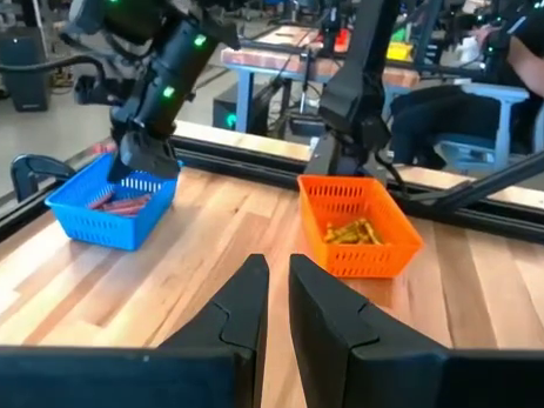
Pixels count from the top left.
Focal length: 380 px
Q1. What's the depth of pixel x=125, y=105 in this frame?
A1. 14.7 inches

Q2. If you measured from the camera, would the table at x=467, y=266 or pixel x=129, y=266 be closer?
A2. pixel x=129, y=266

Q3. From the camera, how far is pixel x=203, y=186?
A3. 22.9 inches

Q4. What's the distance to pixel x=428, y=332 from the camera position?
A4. 15.1 inches

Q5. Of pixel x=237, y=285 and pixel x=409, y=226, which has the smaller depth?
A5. pixel x=237, y=285

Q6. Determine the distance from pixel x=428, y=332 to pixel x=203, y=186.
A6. 14.2 inches

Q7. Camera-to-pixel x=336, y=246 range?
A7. 15.9 inches

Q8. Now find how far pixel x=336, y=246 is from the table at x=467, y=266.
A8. 7.5 inches

